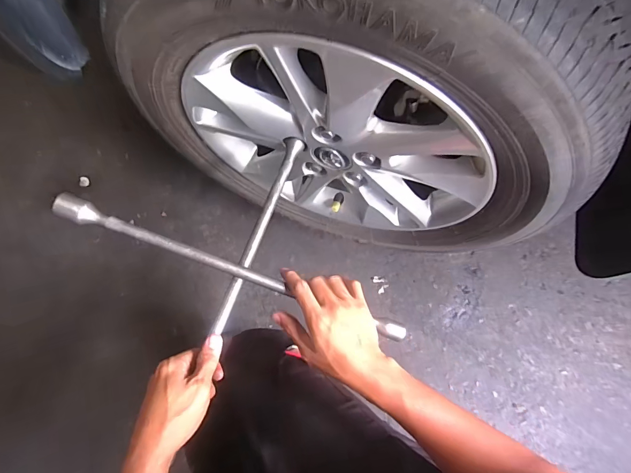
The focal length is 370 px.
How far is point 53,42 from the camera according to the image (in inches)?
19.15

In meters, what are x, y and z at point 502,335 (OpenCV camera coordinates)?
(0.423, 0.224, 0.831)

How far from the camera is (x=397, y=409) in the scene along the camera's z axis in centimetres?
41.6

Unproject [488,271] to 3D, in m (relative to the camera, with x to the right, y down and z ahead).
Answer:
(0.410, 0.083, 0.870)

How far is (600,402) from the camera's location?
793mm

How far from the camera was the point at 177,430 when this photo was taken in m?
0.36

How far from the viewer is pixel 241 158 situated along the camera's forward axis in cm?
66.3

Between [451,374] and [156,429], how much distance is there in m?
0.65

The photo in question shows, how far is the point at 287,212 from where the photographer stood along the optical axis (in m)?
0.77

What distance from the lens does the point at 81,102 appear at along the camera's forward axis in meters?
0.96

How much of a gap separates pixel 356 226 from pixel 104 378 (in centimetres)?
67.9

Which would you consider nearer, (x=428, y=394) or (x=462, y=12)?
(x=462, y=12)

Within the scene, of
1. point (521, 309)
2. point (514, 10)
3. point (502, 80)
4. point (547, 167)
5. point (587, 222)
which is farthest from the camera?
point (521, 309)

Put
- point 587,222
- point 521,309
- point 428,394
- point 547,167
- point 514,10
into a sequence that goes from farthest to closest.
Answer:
point 521,309, point 587,222, point 428,394, point 547,167, point 514,10

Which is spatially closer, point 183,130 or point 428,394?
point 428,394

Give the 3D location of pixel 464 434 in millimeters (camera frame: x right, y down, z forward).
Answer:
(166, 220, 409)

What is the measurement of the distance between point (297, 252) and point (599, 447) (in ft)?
2.52

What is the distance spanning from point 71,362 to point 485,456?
90.3cm

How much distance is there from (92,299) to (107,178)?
324mm

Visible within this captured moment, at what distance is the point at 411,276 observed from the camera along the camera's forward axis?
33.93 inches

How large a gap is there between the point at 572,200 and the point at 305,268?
0.58 m

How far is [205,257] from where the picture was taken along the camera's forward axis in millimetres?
456

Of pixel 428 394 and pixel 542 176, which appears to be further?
pixel 428 394
